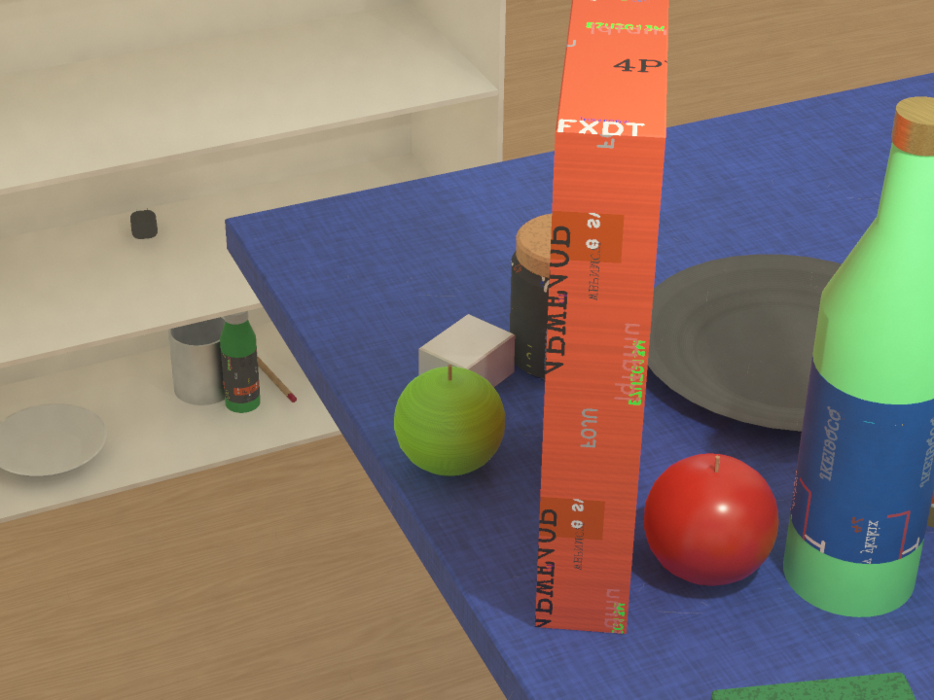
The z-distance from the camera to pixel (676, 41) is 321.2 centimeters.
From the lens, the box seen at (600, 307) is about 90.6 centimeters away.
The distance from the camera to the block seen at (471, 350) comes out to 119.9 centimeters.
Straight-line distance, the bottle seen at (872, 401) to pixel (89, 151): 121.6 centimeters.
